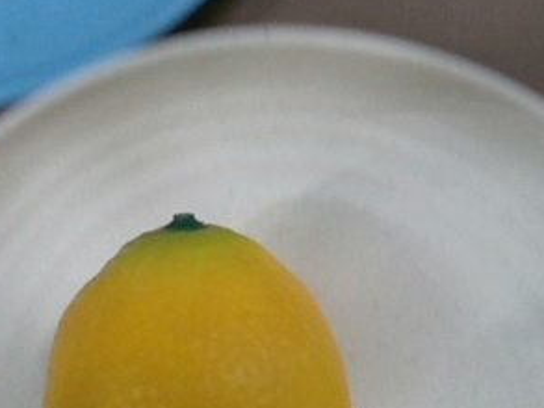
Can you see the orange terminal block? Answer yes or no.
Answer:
no
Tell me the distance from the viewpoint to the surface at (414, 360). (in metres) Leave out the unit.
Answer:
0.181
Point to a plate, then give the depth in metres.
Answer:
(526, 295), 0.176 m
